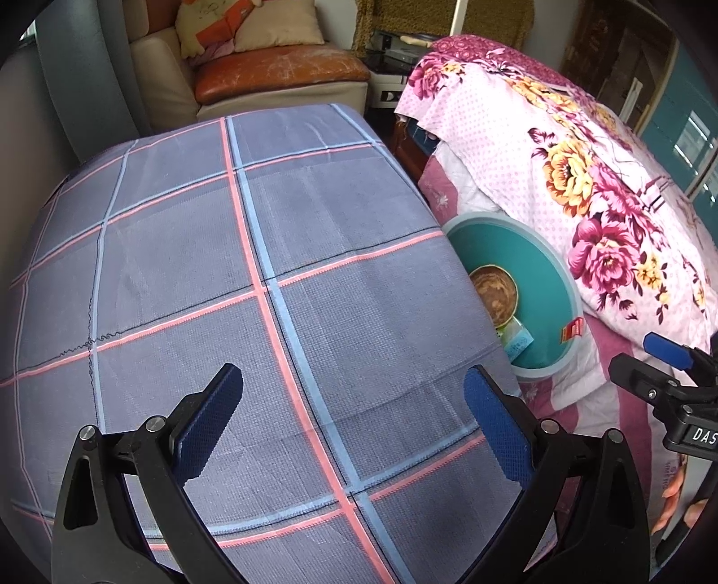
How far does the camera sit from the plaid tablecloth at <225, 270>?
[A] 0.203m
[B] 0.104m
A
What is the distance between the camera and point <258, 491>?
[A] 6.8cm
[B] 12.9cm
B
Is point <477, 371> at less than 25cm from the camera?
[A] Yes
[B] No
A
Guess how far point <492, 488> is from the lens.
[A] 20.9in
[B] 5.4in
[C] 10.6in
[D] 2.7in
B
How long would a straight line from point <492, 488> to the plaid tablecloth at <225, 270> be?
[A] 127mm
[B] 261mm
B
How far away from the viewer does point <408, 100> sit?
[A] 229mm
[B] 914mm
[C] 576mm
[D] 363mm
C
